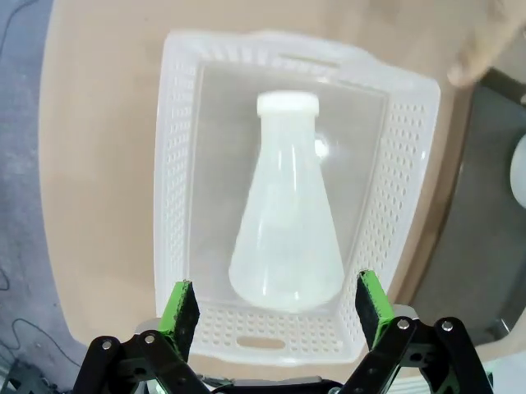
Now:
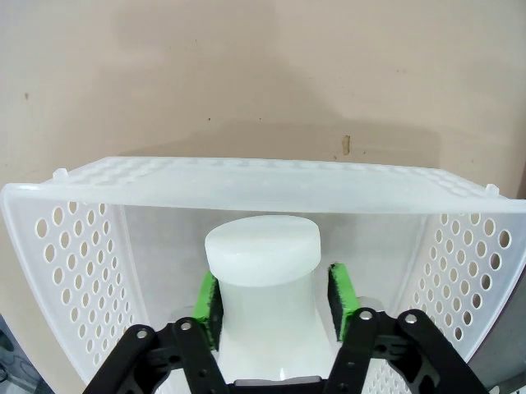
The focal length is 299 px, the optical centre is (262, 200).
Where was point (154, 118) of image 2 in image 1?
hidden
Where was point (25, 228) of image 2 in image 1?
[171, 58]
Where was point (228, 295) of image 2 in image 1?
[265, 123]
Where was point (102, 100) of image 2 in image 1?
[200, 29]
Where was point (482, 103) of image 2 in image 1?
[412, 58]
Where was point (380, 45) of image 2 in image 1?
[350, 22]
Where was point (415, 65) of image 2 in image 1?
[369, 33]
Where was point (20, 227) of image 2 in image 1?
[169, 56]
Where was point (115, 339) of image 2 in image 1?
[173, 174]
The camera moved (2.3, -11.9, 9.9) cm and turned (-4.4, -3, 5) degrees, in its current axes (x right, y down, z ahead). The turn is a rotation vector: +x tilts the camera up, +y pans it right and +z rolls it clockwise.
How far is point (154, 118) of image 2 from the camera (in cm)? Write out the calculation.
In image 1: hidden, so can't triangulate
Depth by eye ≈ 13.9 cm
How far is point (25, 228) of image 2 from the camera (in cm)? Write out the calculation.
In image 1: (171, 58)
Lens distortion: too large to triangulate
Depth by eye ≈ 8.5 cm
